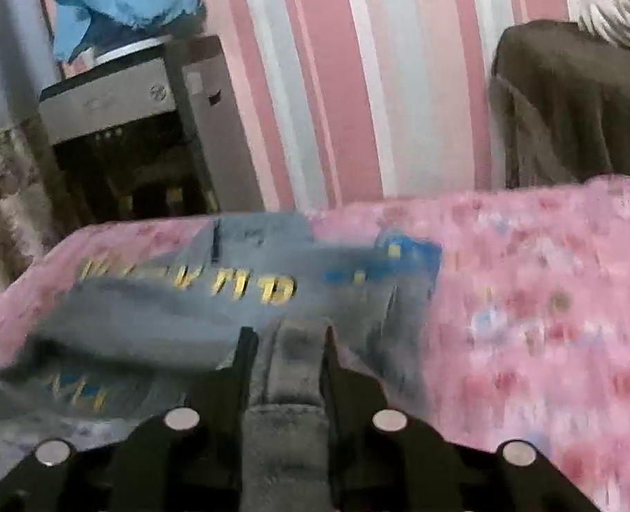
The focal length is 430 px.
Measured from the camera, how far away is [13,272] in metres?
0.79

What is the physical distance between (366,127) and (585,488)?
919 millimetres

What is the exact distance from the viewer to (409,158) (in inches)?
40.03

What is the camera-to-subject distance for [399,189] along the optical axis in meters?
1.07

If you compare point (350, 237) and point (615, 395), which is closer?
point (615, 395)

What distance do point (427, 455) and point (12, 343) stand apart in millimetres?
566

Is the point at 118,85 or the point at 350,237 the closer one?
the point at 350,237

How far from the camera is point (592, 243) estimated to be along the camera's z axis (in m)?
0.40

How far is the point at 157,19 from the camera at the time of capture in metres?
0.71

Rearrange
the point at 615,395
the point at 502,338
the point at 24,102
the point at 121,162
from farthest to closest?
the point at 24,102 > the point at 121,162 > the point at 502,338 > the point at 615,395

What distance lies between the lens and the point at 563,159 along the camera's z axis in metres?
0.56

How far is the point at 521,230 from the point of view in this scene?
0.46 m

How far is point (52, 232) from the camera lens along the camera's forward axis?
90.9 cm

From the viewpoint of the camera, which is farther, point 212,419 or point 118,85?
point 118,85

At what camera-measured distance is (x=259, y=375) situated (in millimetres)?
97

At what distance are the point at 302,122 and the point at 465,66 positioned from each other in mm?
417

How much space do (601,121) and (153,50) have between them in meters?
0.74

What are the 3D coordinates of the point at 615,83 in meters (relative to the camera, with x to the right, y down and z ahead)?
(0.418, -0.224, 0.448)

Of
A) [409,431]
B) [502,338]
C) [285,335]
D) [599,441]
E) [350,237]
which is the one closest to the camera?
[409,431]

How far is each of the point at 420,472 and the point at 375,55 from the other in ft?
3.19

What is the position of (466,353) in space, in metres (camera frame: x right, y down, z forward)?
(0.122, 0.079, 0.326)

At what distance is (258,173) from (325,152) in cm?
19.2

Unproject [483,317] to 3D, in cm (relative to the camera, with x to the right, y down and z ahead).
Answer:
(15.0, 5.5, 35.8)
